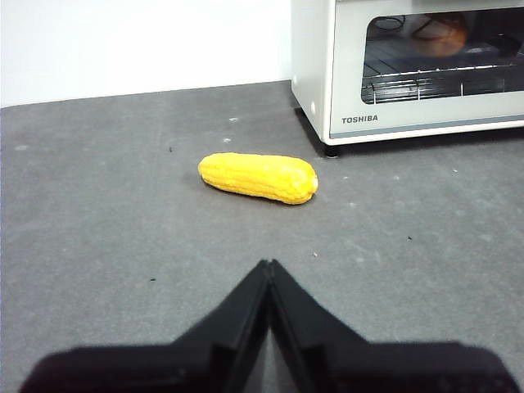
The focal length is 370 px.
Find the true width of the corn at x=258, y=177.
42 mm
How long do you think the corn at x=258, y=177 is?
132 mm
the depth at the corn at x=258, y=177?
364 mm
